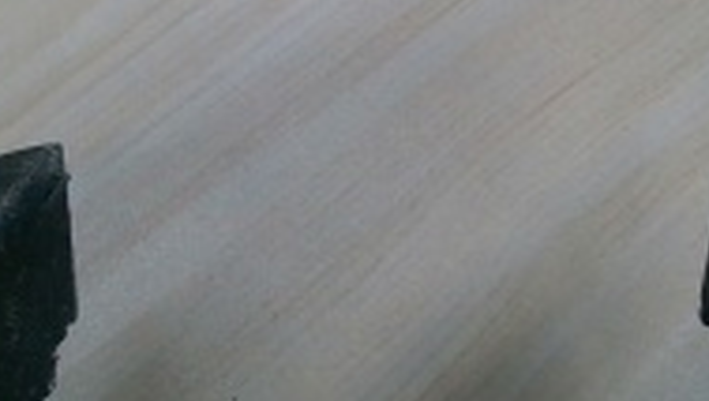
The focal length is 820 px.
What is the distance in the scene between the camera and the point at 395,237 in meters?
0.14

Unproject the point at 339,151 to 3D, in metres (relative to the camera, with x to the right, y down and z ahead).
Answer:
(-0.003, -0.009, 0.139)

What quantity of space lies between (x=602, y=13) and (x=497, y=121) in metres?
0.03

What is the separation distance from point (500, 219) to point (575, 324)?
20 mm

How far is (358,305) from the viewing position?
13.0 cm

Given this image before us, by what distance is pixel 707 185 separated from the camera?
0.14m

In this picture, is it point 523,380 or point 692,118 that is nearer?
point 523,380

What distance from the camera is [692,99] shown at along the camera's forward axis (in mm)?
152

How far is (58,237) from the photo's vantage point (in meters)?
0.09

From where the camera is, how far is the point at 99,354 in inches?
4.81

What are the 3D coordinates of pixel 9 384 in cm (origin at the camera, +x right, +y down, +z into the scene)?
(-3.4, 1.8, 8.0)

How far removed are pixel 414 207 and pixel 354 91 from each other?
2.4 cm

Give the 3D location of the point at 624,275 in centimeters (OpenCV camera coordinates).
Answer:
(4.4, 1.2, 13.7)

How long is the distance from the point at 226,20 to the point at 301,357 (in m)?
0.06

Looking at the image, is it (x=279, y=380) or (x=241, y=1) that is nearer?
(x=279, y=380)

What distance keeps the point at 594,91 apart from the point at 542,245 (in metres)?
0.03

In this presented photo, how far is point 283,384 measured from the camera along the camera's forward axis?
0.407ft

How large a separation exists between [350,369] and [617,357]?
0.04 m

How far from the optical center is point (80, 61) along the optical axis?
0.458ft

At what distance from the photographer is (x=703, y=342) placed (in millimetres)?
134
